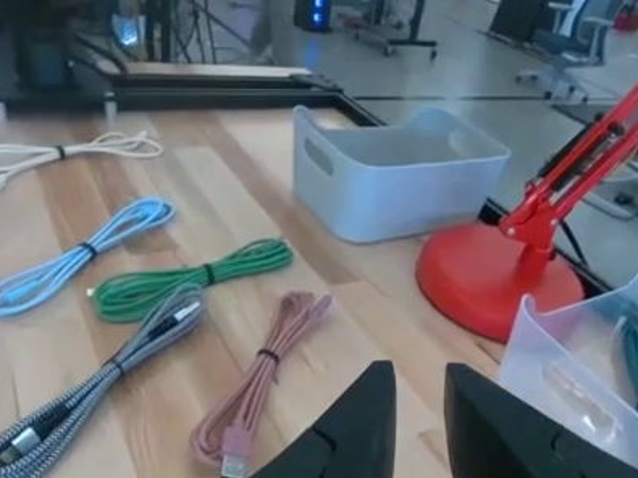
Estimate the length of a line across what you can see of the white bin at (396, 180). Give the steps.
Real span: about 20.1 cm
Edge pixels: (294, 174), (499, 174)
Apparent span = 499 - 294 = 205 px
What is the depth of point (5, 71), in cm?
57.2
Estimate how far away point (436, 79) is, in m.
4.498
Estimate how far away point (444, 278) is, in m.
0.434
